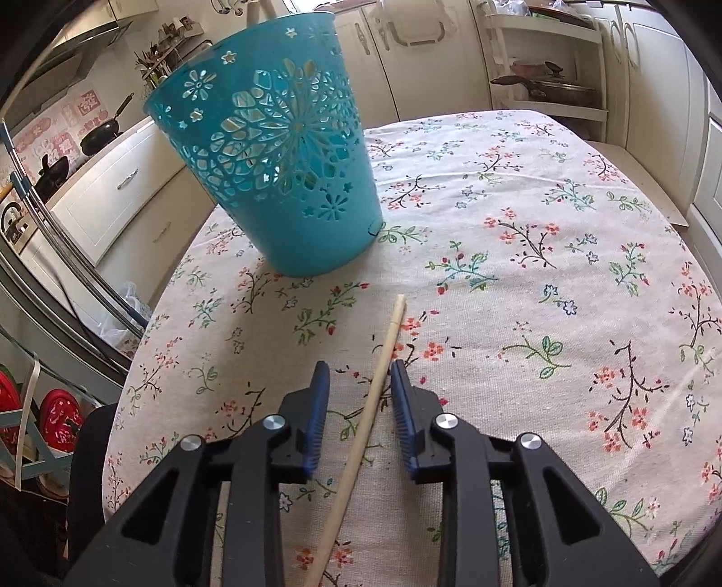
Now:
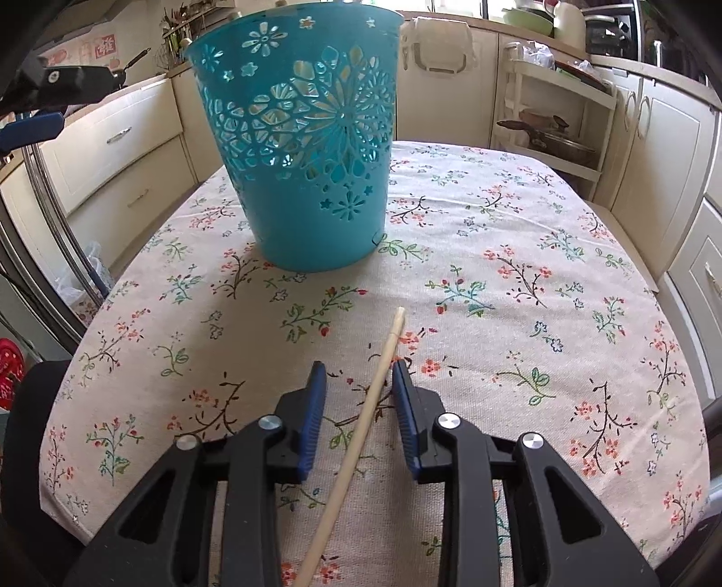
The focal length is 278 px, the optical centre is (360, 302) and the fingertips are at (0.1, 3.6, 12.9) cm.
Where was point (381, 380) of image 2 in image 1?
[384, 370]
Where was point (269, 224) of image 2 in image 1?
[266, 240]
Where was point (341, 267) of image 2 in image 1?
[343, 265]
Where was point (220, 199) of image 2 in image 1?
[230, 220]
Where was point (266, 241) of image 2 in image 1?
[269, 255]
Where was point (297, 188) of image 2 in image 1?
[277, 203]
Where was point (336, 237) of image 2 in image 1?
[329, 238]
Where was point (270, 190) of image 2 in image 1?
[256, 211]
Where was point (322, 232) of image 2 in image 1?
[314, 237]
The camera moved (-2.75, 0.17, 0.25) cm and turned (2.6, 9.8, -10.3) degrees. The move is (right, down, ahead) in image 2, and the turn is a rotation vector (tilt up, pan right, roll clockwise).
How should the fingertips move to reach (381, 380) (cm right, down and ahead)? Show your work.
In image 1: (384, 370)
Lens distortion: small
Without the rotation = (384, 370) rotated by (-2.6, -9.8, 10.3) degrees = (323, 383)
Parallax in x = 323 - 381 = -58 px
Pixels from centre = 323 - 360 = -37 px
Depth = (focal length * move right - pixels from centre * move ahead) / parallax = (278 * (-2.75) - (-37) * 0.25) / (-58) = (-764.5 - (-9.25)) / (-58) = -755.25 / (-58) = 13.0 cm
Right of the camera = (x - centre x) * depth / focal length = (381 - 360) * 13.0 / 278 = 1.0 cm
Down from the camera = (y - centre y) * depth / focal length = (380 - 302) * 13.0 / 278 = 3.6 cm
Offset = (right, down, depth) - fingertips = (1.0, 3.6, 13.0) - (0.1, 3.6, 12.9) = (0.9, 0.0, 0.1) cm
Between the fingers? yes
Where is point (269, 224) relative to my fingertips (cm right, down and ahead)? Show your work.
In image 1: (266, 240)
Lens distortion: small
Without the rotation = (266, 240) rotated by (-2.6, -9.8, 10.3) degrees = (224, 228)
Parallax in x = 224 - 269 = -45 px
Pixels from centre = 224 - 360 = -136 px
Depth = (focal length * move right - pixels from centre * move ahead) / parallax = (278 * (-2.75) - (-136) * 0.25) / (-45) = (-764.5 - (-34)) / (-45) = -730.5 / (-45) = 16.2 cm
Right of the camera: about -5.6 cm
Down from the camera: about -4.9 cm
Offset = (right, down, depth) - fingertips = (-5.6, -4.9, 16.2) - (0.1, 3.6, 12.9) = (-5.7, -8.5, 3.3) cm
Between the fingers? no
